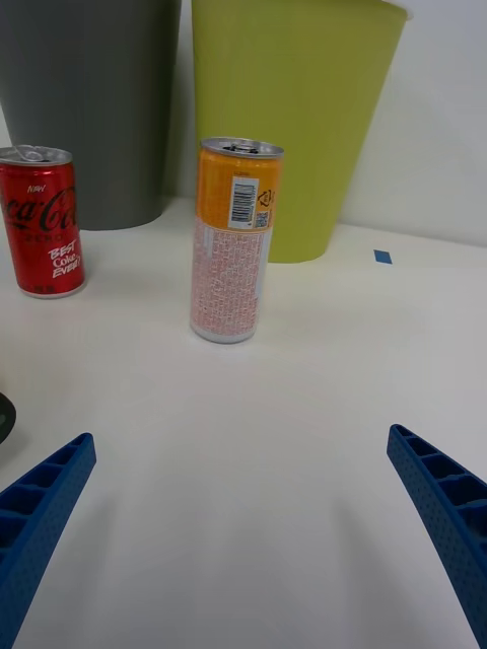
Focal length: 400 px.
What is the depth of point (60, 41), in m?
0.332
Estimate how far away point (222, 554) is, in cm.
16.9
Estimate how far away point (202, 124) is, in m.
0.383
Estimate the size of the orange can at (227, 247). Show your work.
Physical size ≈ 13.8 cm
Opposite edges: (215, 341), (243, 139)
Apparent size = √((243 - 215)² + (341 - 139)²) = 204 px
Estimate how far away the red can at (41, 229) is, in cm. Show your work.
Physical size ≈ 11.2 cm
Opposite edges: (33, 146), (49, 297)
Apparent size = √((49 - 33)² + (297 - 146)²) = 152 px
Distance = focal length · physical size / apparent size = 400 · 11.2 / 152 = 29.5 cm
